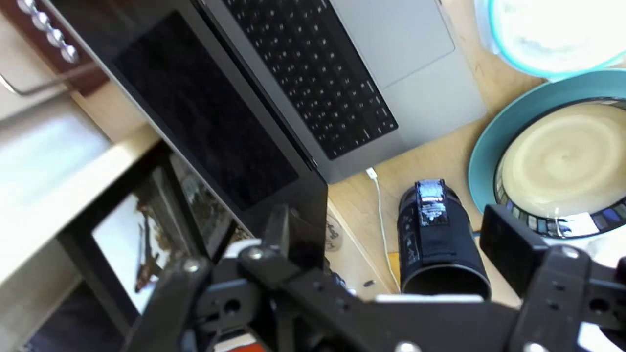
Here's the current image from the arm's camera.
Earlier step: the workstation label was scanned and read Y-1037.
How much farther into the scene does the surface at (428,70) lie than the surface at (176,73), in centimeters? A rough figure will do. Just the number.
12

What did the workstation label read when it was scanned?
Y-1037

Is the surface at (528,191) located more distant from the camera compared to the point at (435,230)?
yes

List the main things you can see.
Laptop, black cylinder, white cable, round dishware, picture frame, gripper

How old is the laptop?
Can't tell from the photo.

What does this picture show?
A tilted view of a light wooden surface holding an open laptop, a black cylindrical object and a plate or bowl with a teal rim, with black gripper parts along the bottom edge.

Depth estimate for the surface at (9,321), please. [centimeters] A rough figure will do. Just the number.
34

